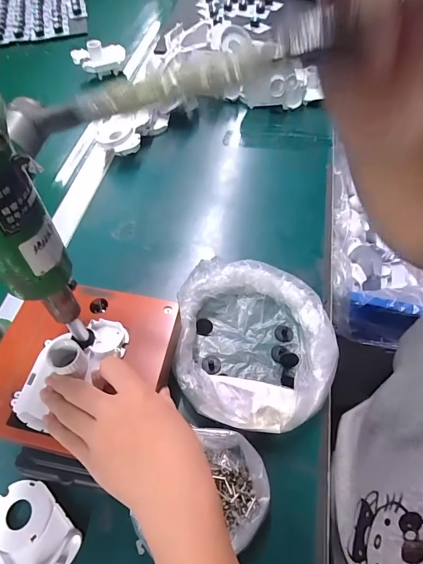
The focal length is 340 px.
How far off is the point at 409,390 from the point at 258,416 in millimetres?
123

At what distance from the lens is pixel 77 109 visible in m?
0.21

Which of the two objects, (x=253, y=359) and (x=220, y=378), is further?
(x=253, y=359)

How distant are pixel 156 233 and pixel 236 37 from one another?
0.42 m

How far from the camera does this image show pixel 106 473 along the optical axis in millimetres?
207

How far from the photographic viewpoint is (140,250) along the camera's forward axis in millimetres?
452

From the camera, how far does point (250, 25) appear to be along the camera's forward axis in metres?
0.81

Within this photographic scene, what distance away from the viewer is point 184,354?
33.1 centimetres

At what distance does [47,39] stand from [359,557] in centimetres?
103.6

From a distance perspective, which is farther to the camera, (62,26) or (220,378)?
(62,26)

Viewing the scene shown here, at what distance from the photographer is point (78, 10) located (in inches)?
33.66

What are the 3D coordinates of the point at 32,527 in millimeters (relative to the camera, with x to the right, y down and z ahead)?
(-153, 209, 258)

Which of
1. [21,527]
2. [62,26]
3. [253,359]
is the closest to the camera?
[21,527]

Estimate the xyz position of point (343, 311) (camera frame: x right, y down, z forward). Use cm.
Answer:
(23.0, 5.6, 60.8)

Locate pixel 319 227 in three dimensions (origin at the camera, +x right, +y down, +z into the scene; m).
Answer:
(0.146, -0.071, 0.486)

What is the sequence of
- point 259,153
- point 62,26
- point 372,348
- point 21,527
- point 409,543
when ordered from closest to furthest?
point 409,543
point 21,527
point 259,153
point 372,348
point 62,26

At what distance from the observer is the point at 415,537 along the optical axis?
0.624 feet

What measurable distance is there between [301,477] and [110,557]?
180 millimetres

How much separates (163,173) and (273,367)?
337mm

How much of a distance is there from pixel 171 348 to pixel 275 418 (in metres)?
0.12

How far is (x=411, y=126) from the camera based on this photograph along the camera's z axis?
0.20 m

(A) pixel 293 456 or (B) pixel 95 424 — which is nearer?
(B) pixel 95 424

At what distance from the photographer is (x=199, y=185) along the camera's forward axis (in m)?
0.53
